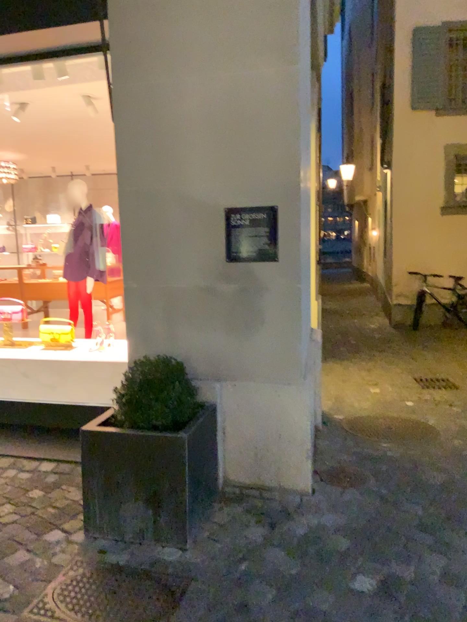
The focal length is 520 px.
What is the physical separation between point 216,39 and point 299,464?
7.23 ft

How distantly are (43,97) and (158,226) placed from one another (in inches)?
93.6

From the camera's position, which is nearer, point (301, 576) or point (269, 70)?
point (301, 576)

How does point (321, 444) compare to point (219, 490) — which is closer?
point (219, 490)

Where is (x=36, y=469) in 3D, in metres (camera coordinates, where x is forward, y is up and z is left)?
(3.01, -0.96, 1.14)

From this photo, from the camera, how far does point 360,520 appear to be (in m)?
2.44

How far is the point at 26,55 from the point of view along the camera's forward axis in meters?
3.22

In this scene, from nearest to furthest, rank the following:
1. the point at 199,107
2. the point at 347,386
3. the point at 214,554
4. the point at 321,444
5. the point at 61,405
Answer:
the point at 214,554 < the point at 199,107 < the point at 321,444 < the point at 61,405 < the point at 347,386

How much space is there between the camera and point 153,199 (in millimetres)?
2748

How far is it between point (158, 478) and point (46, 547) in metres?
0.56

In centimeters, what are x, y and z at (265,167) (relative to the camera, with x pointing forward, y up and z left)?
(258, 68, -16)

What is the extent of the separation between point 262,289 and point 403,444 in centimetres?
160

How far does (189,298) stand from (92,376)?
4.58 feet

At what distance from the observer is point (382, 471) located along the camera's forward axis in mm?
2977

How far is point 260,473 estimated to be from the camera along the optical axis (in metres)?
2.80

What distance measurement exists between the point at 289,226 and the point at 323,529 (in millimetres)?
1446

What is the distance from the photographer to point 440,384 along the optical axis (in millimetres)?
4977

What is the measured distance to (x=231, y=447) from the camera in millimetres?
2803

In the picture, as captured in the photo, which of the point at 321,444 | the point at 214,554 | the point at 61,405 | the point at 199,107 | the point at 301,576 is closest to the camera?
the point at 301,576

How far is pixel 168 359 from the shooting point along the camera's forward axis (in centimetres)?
261

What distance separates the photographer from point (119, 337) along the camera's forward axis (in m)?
4.11

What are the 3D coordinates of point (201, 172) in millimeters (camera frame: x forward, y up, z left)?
(2664, 680, 158)
